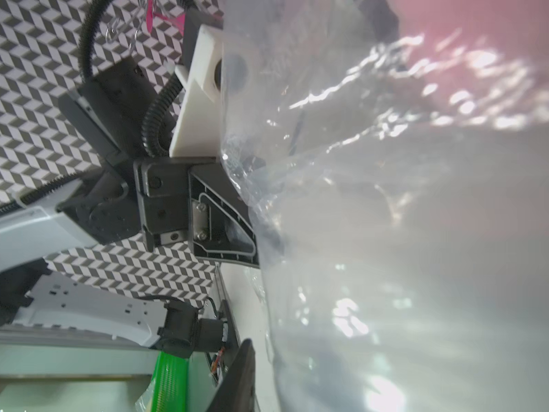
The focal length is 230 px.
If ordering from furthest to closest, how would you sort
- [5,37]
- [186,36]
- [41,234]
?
[5,37] → [41,234] → [186,36]

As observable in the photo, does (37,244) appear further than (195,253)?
Yes

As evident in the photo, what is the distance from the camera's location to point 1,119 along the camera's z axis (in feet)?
1.590

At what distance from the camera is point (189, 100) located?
5.19 inches

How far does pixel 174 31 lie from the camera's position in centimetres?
57.5

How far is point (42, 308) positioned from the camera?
311mm

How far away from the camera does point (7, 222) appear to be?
0.218 m

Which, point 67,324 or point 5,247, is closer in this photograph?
point 5,247

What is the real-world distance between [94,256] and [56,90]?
413 mm

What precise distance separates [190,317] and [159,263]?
29.2 centimetres

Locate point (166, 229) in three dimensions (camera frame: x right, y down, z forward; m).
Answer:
(-0.078, 0.016, 0.159)

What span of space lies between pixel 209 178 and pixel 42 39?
0.678m

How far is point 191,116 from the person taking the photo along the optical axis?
0.454 feet

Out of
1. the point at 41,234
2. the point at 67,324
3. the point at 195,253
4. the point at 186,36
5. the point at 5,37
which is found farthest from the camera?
the point at 5,37

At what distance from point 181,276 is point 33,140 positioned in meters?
0.506

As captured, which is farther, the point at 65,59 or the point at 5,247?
the point at 65,59

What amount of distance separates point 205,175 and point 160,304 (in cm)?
41.5

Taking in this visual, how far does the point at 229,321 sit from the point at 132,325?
0.208 m

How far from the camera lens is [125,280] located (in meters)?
0.685

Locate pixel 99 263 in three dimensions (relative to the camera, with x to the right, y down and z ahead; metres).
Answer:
(-0.519, 0.158, 0.639)

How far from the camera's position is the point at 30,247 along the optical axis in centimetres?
22.8

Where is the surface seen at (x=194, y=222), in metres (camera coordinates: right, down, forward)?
(-0.056, 0.011, 0.155)

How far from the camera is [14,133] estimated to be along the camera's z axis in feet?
1.637
